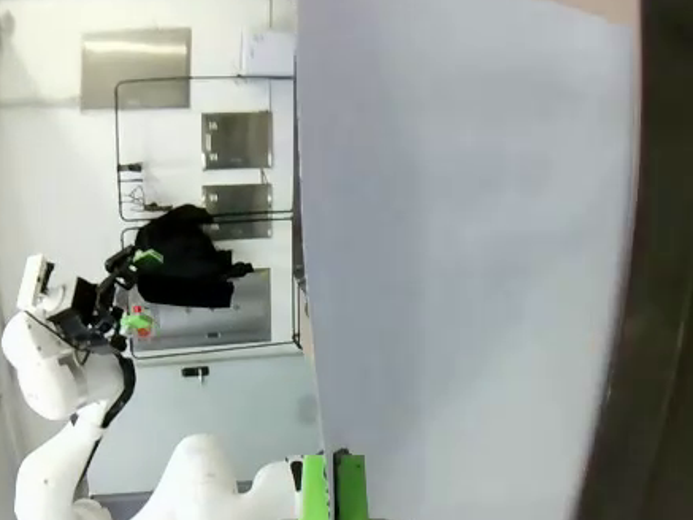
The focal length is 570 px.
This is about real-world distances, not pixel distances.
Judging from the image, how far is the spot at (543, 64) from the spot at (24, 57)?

Approx. 184.0 in.

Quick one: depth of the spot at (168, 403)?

Approx. 182.3 in.

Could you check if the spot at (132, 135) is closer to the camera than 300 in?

Yes.

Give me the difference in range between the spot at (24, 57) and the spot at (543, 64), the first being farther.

Approx. 141.9 in.

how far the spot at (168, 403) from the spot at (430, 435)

Approx. 191.2 in.

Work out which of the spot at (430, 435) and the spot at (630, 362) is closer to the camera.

The spot at (430, 435).

